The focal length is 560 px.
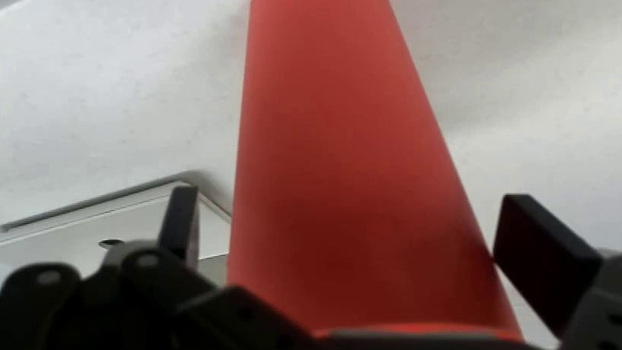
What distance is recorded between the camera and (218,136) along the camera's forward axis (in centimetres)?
32.2

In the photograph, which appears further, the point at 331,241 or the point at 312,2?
the point at 312,2

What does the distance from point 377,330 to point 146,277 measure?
0.052 metres

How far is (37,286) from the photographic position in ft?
0.326

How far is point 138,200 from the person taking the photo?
0.346 m

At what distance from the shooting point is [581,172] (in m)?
0.407

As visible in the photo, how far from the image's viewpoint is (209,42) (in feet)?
0.835

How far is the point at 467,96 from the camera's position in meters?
0.314

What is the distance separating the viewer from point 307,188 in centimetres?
15.0

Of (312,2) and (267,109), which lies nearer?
(267,109)

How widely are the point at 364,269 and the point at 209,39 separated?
157mm

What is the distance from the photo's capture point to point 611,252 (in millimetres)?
548

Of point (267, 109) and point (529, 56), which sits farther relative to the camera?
point (529, 56)

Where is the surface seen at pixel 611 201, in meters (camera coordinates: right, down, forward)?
(0.225, 0.019, 0.452)

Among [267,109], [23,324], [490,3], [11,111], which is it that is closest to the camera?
[23,324]

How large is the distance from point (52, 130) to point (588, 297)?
0.280 m

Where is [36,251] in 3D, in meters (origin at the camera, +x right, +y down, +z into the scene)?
(-0.199, 0.056, 0.387)

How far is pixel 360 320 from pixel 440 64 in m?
0.191

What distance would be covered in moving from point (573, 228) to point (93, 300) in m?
0.467

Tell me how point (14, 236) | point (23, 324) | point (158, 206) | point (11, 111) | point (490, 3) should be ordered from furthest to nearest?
1. point (14, 236)
2. point (158, 206)
3. point (11, 111)
4. point (490, 3)
5. point (23, 324)

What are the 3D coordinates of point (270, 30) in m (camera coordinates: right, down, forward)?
(-0.015, -0.052, 0.199)

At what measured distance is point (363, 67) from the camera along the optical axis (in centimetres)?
17.7

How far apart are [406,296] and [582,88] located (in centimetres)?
23.6
